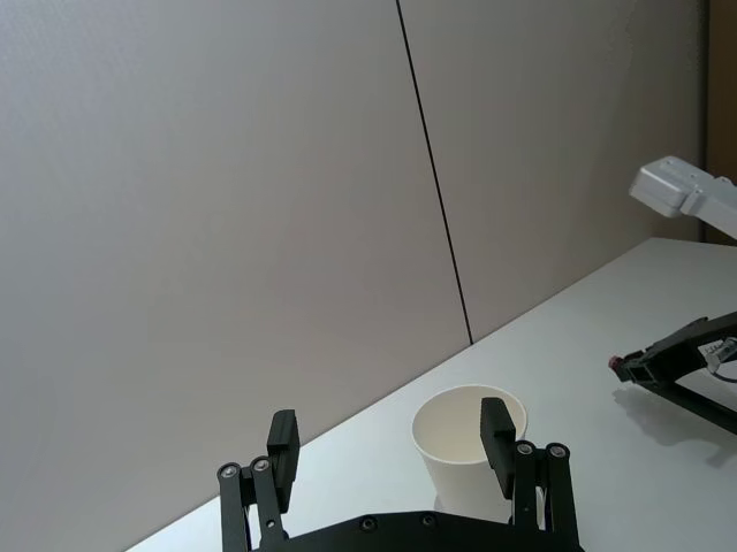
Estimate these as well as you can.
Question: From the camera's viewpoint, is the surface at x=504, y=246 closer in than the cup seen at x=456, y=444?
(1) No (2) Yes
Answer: 1

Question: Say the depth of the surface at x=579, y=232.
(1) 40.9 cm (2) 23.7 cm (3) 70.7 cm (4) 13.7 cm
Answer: 3

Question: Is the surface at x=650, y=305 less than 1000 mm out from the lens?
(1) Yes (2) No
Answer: 1

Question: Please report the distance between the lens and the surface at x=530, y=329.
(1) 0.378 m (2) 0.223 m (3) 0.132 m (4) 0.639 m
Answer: 4

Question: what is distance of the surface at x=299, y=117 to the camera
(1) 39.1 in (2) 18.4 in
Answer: 2

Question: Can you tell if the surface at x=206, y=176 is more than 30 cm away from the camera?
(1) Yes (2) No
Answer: 1

